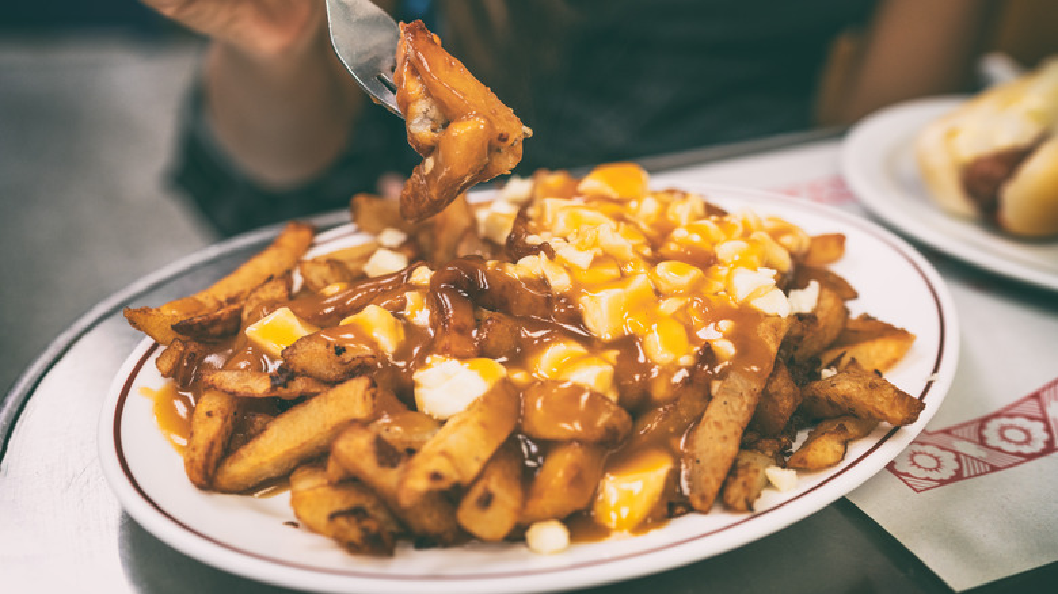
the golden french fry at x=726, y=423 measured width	1.3cm
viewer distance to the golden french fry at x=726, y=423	28.1cm
